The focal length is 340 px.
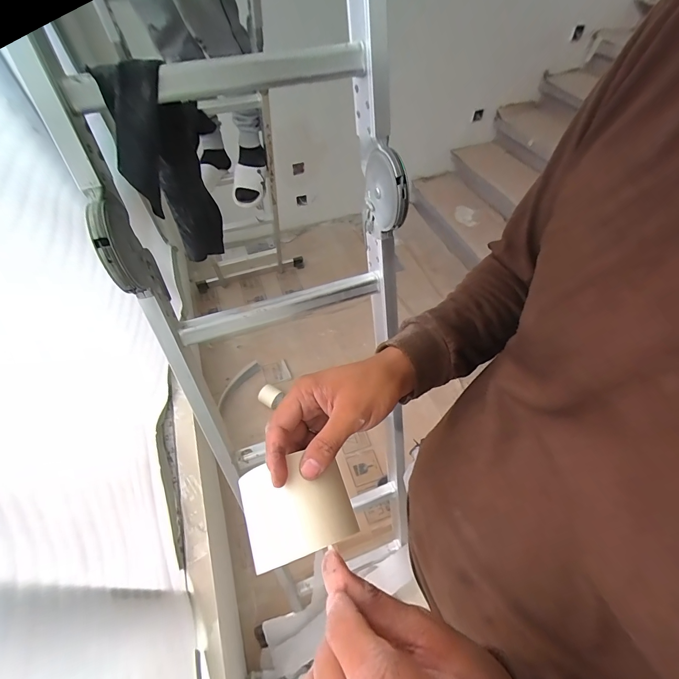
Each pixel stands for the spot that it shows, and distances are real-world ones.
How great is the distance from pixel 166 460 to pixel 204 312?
33.00 inches

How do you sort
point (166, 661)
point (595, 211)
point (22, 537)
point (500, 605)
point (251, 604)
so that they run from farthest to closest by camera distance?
point (251, 604)
point (166, 661)
point (22, 537)
point (500, 605)
point (595, 211)

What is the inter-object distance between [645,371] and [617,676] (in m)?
0.18

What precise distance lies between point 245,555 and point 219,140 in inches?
54.05

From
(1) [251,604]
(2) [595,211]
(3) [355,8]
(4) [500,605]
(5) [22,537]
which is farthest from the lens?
(1) [251,604]

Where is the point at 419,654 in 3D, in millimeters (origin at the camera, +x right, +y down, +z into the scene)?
(38, 149, 161)

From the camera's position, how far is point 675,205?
16.6cm

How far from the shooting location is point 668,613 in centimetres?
15.3

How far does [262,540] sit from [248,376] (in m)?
1.30

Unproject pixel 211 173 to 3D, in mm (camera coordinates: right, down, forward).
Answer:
(-426, -553, 1140)

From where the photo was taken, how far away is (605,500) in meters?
0.19

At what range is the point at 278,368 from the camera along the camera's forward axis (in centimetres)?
158.0

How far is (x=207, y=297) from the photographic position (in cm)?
179.8

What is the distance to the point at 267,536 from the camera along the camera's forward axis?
0.26 m

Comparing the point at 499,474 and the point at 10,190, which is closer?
the point at 499,474

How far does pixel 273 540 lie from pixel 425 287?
70.80 inches

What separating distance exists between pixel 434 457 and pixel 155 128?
1.482 ft

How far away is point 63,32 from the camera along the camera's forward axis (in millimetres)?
1252

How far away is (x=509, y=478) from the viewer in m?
0.25

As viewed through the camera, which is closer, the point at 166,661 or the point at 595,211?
the point at 595,211

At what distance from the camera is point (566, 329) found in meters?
0.21

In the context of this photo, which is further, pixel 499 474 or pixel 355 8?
pixel 355 8

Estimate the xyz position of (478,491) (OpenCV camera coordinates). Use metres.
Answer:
(0.110, 0.120, 0.270)
